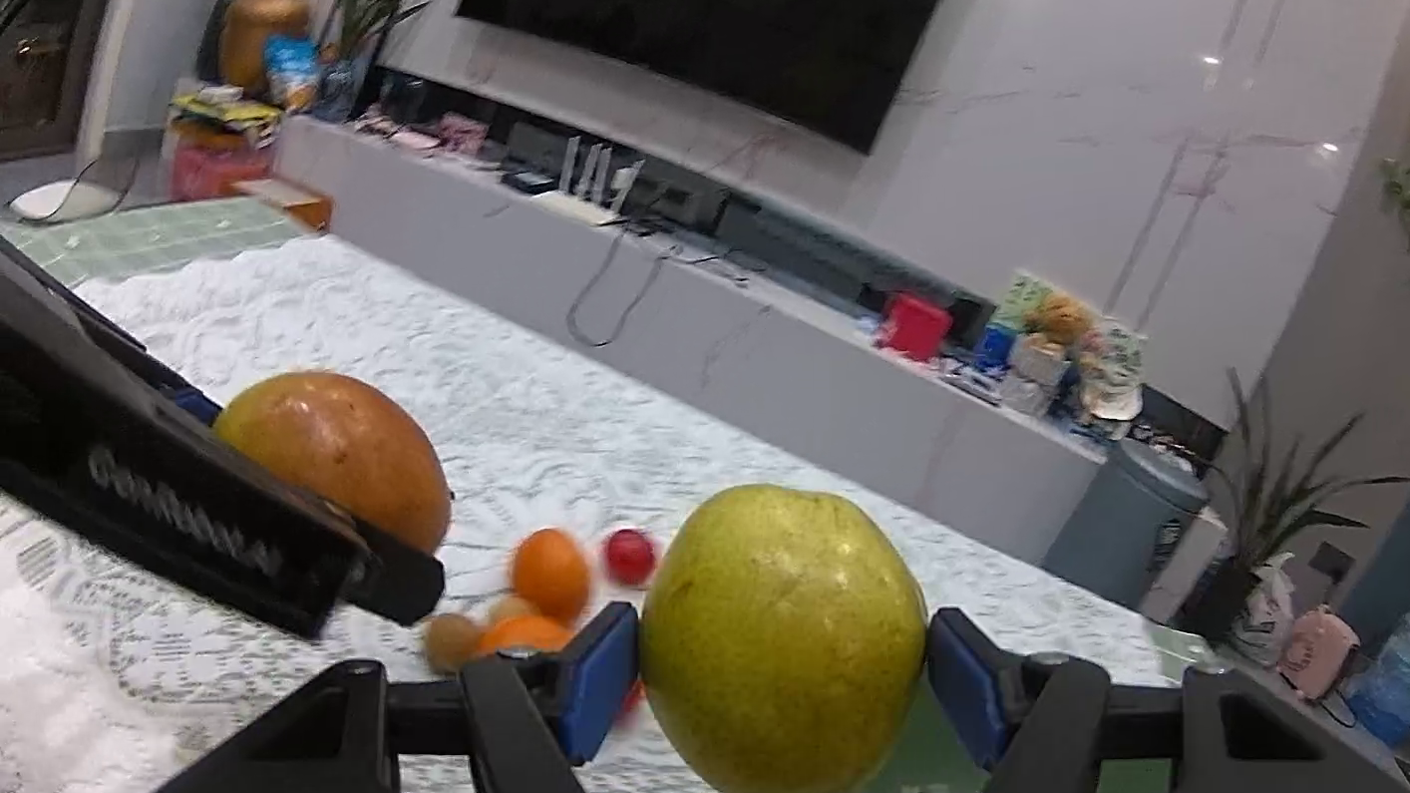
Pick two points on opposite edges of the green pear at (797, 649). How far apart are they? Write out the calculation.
Physical span ≈ 5.1 cm
Opposite edges: (642, 625), (920, 669)
Span in pixels = √((920 − 642)² + (669 − 625)²) = 281 px
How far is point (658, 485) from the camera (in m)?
0.512
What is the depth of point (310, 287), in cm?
54.6
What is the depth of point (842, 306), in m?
1.893
